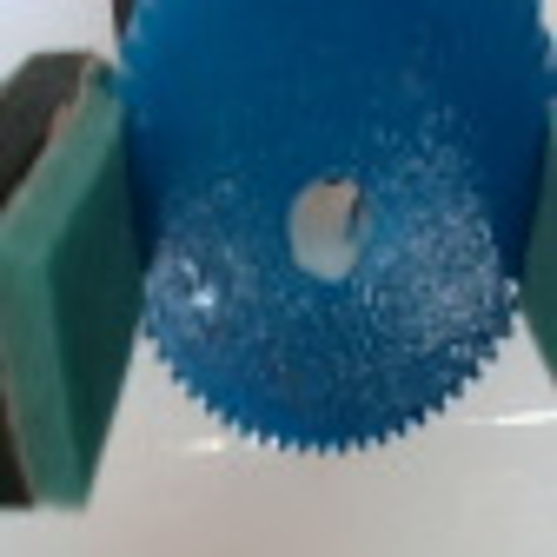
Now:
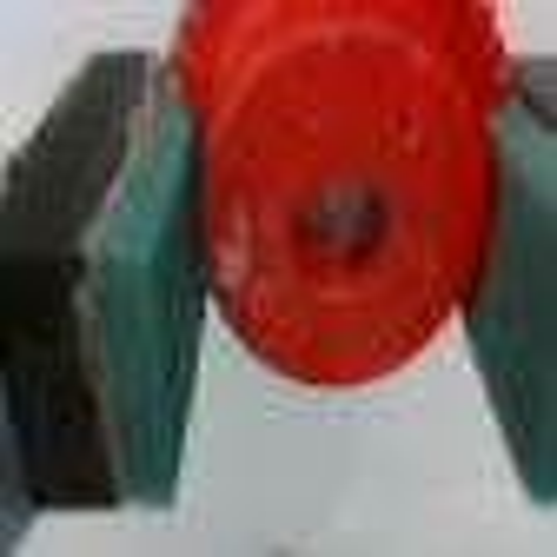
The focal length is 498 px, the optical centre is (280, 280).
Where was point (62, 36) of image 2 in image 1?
out of view
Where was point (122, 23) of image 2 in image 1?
out of view
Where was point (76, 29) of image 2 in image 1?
out of view
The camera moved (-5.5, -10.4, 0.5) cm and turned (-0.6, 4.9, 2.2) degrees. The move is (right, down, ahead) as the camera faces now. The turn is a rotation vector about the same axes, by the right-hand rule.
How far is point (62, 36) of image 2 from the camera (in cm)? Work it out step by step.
In image 1: out of view, so can't triangulate
Depth ≈ 29.5 cm
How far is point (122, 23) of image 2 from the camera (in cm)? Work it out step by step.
In image 1: out of view, so can't triangulate
Depth ≈ 29.7 cm
